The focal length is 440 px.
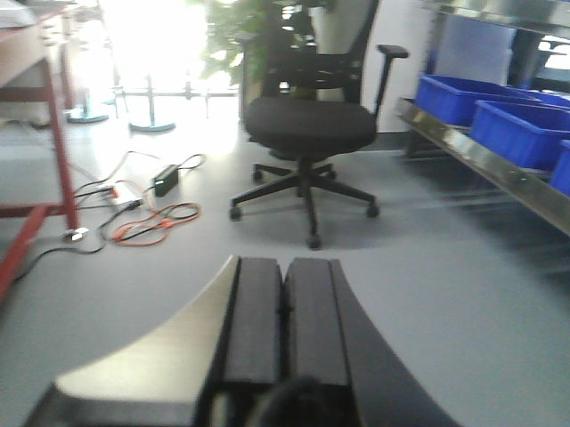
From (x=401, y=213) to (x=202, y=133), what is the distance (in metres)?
1.279

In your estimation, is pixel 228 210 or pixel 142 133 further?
pixel 142 133

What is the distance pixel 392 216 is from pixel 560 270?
635 millimetres

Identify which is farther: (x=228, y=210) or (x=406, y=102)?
(x=406, y=102)

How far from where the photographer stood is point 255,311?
0.093 m

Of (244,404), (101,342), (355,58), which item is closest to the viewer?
(244,404)

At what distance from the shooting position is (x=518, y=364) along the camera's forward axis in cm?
123.8

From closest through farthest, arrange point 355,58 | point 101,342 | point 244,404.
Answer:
point 244,404, point 101,342, point 355,58

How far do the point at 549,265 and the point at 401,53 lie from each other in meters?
0.970

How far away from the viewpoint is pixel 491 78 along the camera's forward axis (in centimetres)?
242.5

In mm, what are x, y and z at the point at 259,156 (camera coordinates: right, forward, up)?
(-82, 2386, 206)

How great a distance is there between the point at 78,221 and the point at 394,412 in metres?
1.837

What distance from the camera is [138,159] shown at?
7.392ft

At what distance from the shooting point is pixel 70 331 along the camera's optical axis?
1246 millimetres

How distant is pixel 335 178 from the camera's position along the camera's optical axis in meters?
2.192

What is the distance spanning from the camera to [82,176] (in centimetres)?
206.6

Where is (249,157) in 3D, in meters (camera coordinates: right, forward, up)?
(-0.133, 2.354, 0.194)

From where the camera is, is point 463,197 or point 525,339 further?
point 463,197

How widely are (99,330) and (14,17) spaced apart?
3.010ft

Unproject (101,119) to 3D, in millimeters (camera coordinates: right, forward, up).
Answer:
(-1065, 2718, 457)

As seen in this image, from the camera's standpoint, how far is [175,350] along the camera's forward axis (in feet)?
0.251

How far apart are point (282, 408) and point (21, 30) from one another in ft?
4.451

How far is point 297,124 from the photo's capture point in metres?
1.565
